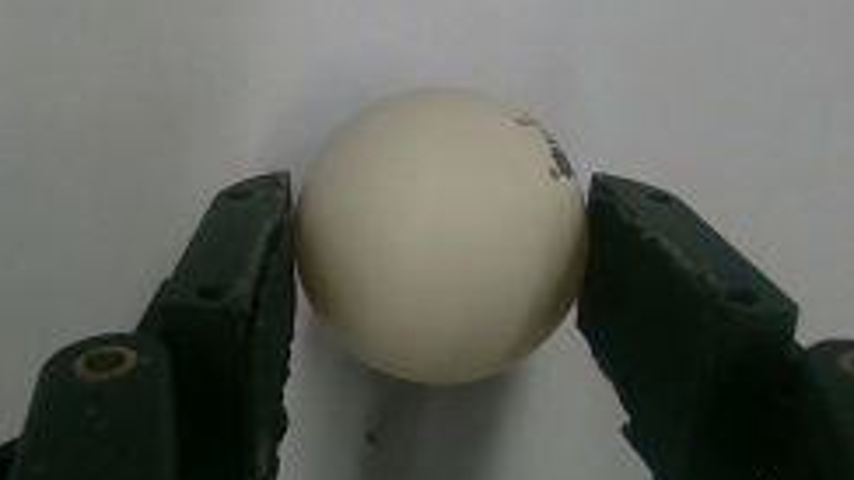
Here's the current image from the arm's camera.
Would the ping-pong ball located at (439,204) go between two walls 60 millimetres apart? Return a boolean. true
